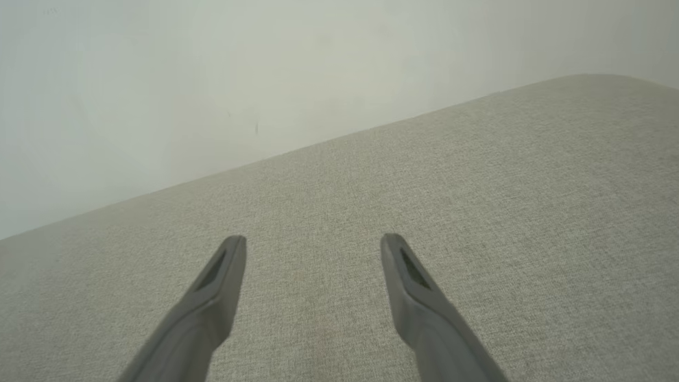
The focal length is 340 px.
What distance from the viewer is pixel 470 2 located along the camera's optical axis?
54.3 centimetres

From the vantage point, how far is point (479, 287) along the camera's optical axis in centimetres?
18.7

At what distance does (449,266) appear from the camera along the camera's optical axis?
7.99 inches

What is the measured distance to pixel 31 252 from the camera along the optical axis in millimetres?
378

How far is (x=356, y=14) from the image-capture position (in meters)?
0.544

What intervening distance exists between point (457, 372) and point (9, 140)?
840mm

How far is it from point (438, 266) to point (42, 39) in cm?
68.8

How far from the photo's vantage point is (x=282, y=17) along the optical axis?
540mm

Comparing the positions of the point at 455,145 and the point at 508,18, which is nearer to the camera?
the point at 455,145

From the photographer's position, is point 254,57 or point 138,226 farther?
point 254,57

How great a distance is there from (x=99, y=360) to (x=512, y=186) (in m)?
0.317

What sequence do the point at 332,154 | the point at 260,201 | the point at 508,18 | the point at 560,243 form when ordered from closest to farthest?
the point at 560,243 → the point at 260,201 → the point at 332,154 → the point at 508,18

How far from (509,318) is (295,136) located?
512mm

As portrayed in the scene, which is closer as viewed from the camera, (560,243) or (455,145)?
(560,243)

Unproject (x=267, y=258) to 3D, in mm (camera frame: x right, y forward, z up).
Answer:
(-55, 248, -51)

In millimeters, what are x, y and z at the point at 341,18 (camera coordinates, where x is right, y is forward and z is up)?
(3, 545, 260)

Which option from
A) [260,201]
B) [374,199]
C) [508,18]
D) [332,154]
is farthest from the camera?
[508,18]

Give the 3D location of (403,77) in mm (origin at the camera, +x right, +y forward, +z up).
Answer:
(106, 587, 186)

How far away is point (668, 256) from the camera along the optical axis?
17.6 centimetres

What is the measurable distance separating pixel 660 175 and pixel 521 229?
0.107 m

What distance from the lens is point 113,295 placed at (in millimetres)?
256

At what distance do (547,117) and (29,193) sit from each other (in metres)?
0.884

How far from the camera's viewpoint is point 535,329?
0.525 feet
